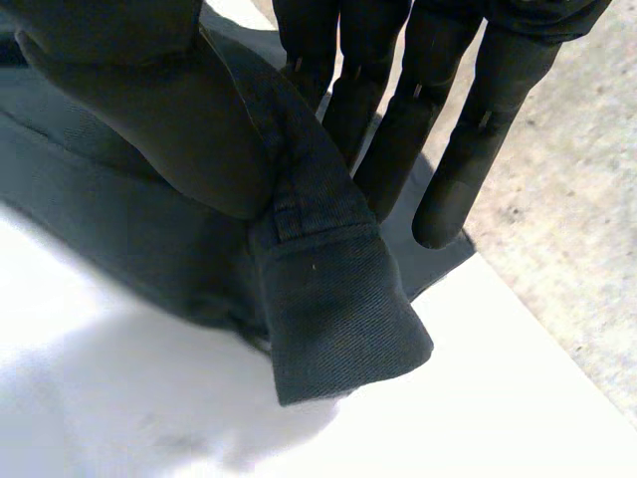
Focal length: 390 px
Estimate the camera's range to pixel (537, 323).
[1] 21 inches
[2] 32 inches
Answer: [1]
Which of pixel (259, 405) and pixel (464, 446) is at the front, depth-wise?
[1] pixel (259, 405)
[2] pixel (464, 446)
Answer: [1]
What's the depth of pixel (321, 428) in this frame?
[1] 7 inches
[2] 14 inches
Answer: [1]
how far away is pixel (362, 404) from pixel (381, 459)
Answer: 1 inch.
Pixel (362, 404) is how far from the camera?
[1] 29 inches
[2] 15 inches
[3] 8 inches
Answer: [3]
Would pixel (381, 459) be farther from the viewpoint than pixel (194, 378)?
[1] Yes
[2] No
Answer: [1]
